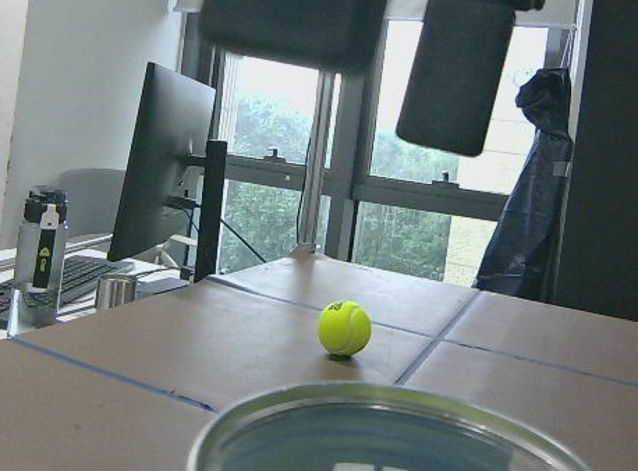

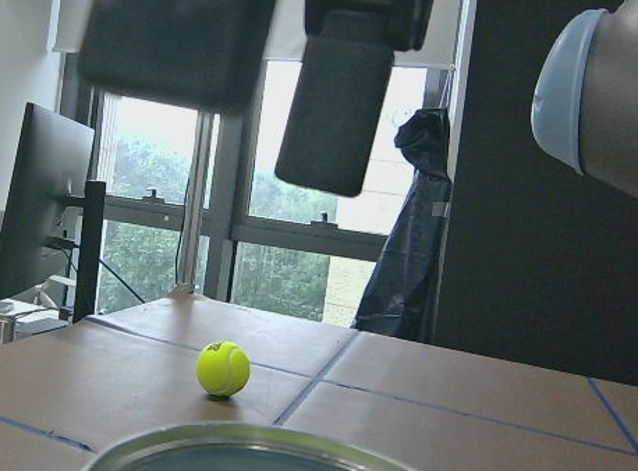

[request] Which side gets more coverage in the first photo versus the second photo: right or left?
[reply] left
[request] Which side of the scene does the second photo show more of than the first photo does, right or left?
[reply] right
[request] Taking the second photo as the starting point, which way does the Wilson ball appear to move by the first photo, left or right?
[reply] right
